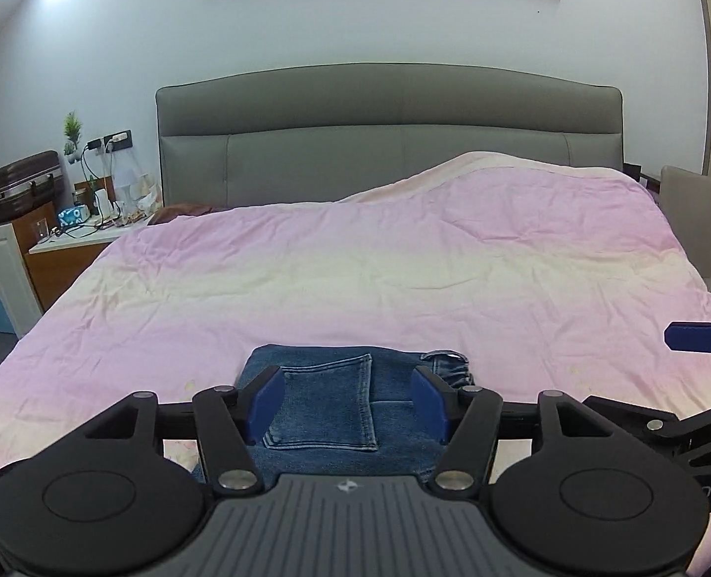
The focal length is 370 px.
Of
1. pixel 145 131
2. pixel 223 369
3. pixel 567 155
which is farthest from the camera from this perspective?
pixel 145 131

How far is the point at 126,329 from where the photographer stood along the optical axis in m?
0.58

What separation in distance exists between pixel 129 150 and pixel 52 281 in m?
0.67

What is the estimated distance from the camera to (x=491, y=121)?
3.690 feet

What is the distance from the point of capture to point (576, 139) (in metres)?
1.09

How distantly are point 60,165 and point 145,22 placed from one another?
82.5 cm

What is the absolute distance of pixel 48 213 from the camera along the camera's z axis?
1236 mm

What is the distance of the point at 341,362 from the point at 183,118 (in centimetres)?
120.4

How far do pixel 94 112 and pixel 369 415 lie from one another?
175.1cm

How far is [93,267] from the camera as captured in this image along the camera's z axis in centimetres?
72.1

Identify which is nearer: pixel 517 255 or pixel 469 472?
pixel 469 472

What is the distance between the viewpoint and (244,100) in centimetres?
114.0

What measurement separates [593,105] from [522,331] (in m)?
1.12

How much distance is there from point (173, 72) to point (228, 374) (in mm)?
1331

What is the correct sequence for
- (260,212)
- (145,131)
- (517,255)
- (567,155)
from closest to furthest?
(517,255) < (260,212) < (567,155) < (145,131)

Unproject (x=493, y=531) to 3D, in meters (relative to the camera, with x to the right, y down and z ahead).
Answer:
(0.023, 0.040, 0.047)

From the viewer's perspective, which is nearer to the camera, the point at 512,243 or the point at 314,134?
the point at 512,243

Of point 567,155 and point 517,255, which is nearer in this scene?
point 517,255

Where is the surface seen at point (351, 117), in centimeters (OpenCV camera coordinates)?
(-1.3, -58.0, 115.3)

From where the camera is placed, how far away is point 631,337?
511 millimetres

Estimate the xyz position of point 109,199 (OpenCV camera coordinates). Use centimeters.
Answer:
(-111.2, -40.1, 135.4)

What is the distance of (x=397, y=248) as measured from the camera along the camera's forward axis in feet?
2.67

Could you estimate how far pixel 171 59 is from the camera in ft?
3.75
